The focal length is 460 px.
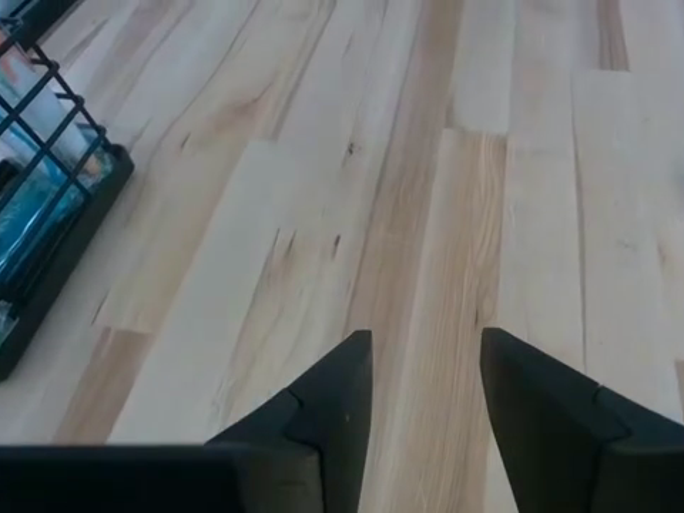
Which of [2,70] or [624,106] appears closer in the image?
[2,70]

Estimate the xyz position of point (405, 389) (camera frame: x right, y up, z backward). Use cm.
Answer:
(3.1, -6.5, -22.1)

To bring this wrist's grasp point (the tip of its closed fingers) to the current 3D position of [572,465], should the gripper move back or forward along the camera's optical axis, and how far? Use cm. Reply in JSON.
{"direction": "back", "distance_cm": 4.6}

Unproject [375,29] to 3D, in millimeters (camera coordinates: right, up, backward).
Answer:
(28, 190, -384)

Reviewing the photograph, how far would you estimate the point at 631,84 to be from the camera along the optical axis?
315 millimetres

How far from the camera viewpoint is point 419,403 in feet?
0.709

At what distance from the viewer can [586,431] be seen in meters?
0.058

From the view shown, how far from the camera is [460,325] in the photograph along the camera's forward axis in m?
0.234

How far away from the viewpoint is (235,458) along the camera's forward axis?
0.035m

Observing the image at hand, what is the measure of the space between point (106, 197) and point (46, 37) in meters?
0.228

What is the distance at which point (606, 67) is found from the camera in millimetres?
327

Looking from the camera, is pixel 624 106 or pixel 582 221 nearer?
pixel 582 221

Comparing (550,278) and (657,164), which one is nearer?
(550,278)

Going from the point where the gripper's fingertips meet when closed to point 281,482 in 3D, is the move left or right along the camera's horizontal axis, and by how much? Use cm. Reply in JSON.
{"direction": "left", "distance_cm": 2.7}

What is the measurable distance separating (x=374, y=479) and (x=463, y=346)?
0.076 m

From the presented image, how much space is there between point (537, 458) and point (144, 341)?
0.745ft

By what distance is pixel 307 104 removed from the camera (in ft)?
1.123

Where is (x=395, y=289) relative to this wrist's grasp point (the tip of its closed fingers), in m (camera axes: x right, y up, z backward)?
(0.008, 0.002, -0.143)

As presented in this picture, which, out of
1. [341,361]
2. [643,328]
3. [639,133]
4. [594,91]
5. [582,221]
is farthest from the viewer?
[594,91]

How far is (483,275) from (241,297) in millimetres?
134

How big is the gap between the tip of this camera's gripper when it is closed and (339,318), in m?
0.141

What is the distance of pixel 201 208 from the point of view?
0.300 meters

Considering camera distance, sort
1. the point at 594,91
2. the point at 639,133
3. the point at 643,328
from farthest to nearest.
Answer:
the point at 594,91 > the point at 639,133 > the point at 643,328

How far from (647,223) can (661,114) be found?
0.327ft

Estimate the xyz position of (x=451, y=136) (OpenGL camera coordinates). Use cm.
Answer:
(7.4, 8.2, -30.8)

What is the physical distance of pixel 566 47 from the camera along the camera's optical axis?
34.5 centimetres

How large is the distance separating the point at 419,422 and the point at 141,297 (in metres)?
0.167
